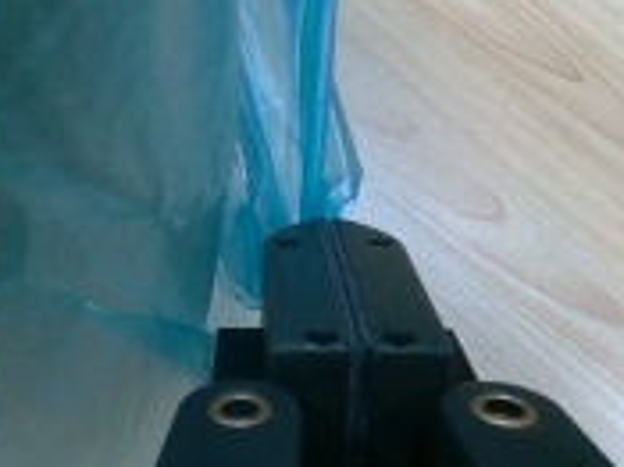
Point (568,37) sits 11.7in from the camera.
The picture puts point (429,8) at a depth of 11.9in.
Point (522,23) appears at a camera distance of 11.8in.
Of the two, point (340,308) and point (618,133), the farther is point (618,133).
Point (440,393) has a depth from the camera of 3.2in.
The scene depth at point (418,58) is 11.5in.
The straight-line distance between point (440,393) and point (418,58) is 8.9in.
